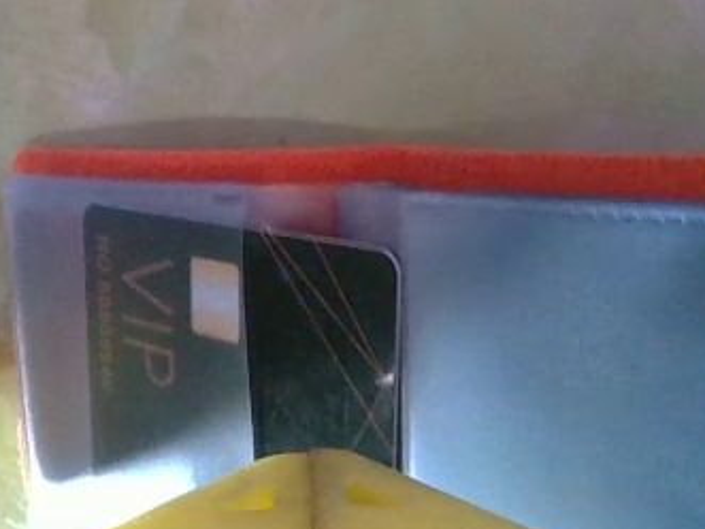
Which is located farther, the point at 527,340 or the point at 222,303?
the point at 222,303

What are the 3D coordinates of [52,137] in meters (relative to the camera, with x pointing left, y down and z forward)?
(0.052, -0.022, 0.140)

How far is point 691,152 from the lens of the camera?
0.092 m

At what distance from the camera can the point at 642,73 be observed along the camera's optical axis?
0.092 metres

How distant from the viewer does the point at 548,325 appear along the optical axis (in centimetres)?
9.8

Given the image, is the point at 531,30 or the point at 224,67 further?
the point at 224,67

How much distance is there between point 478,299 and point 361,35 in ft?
0.122

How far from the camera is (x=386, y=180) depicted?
10.9 cm

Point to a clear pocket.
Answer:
[52, 299]

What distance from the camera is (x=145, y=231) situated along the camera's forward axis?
12.6 cm

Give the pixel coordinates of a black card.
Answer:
(186, 340)

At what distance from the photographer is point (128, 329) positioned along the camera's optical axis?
5.20 inches

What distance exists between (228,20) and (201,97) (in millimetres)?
13

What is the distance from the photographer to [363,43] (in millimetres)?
108

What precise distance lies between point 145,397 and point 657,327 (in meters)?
0.078

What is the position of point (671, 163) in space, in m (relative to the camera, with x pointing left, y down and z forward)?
(-0.035, -0.011, 0.092)

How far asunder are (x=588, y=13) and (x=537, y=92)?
0.011 m

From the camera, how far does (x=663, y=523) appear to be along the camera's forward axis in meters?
0.097
